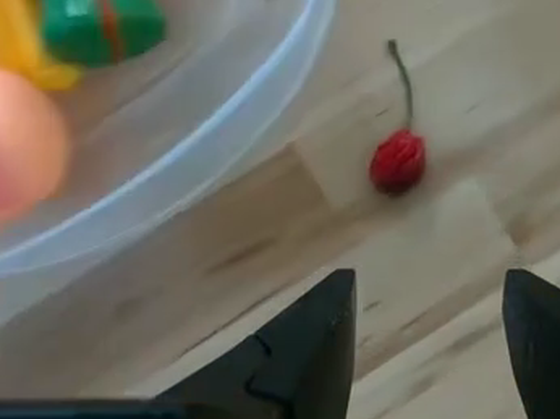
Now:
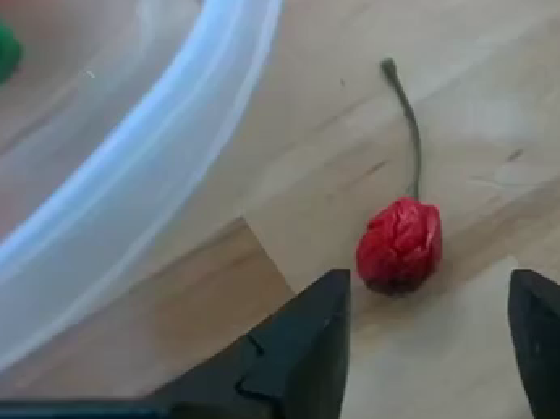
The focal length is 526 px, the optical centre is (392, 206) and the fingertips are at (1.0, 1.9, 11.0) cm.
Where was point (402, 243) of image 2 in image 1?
[399, 164]
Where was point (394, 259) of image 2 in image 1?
[394, 174]
